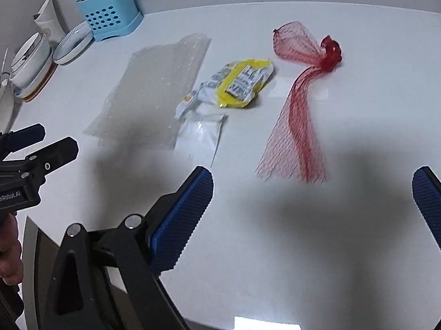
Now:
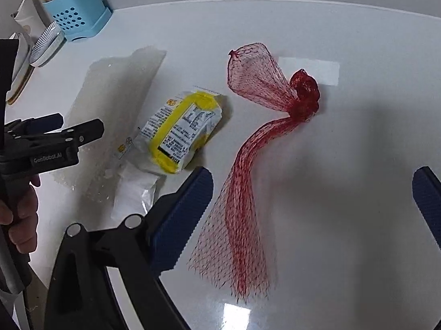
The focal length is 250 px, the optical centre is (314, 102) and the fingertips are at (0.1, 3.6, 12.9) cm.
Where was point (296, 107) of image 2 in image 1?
[326, 60]
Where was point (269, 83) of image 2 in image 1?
[305, 47]
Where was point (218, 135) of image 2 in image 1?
[269, 84]
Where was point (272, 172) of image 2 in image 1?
[314, 101]
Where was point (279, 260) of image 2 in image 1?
[328, 161]
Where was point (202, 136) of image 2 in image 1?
[260, 83]
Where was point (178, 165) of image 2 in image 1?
[243, 102]
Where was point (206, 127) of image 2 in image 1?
[262, 77]
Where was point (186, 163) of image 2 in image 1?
[248, 101]
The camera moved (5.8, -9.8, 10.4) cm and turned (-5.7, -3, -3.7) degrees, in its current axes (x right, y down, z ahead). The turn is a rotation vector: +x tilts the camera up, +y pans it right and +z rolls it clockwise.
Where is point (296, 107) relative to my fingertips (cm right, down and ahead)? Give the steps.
In image 1: (326, 60)
Lens distortion: small
Corrected for the turn = (326, 60) rotated by (5.7, 3, 3.7) degrees = (343, 35)
Disparity in y = 35 - 107 = -72 px
Pixels from centre = 35 - 102 = -67 px
Depth = (focal length * move down - pixels from centre * move ahead) / disparity = (250 * (-9.8) - (-67) * 10.4) / (-72) = (-2450 - (-696.8)) / (-72) = -1753.2 / (-72) = 24.4 cm
Right of the camera = (x - centre x) * depth / focal length = (296 - 314) * 24.4 / 250 = -1.8 cm
Down from the camera = (y - centre y) * depth / focal length = (107 - 102) * 24.4 / 250 = 0.5 cm
Offset = (right, down, depth) - fingertips = (-1.8, 0.5, 24.4) - (0.1, 3.6, 12.9) = (-1.9, -3.1, 11.5) cm
Would the fingertips close on that exact spot? no
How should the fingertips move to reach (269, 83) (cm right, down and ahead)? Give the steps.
In image 1: (305, 47)
Lens distortion: small
Corrected for the turn = (305, 47) rotated by (5.7, 3, 3.7) degrees = (323, 20)
Disparity in y = 20 - 83 = -63 px
Pixels from centre = 20 - 102 = -82 px
Depth = (focal length * move down - pixels from centre * move ahead) / disparity = (250 * (-9.8) - (-82) * 10.4) / (-63) = (-2450 - (-852.8)) / (-63) = -1597.2 / (-63) = 25.4 cm
Right of the camera = (x - centre x) * depth / focal length = (269 - 314) * 25.4 / 250 = -4.6 cm
Down from the camera = (y - centre y) * depth / focal length = (83 - 102) * 25.4 / 250 = -1.9 cm
Offset = (right, down, depth) - fingertips = (-4.6, -1.9, 25.4) - (0.1, 3.6, 12.9) = (-4.7, -5.5, 12.5) cm
Would the fingertips close on that exact spot? no
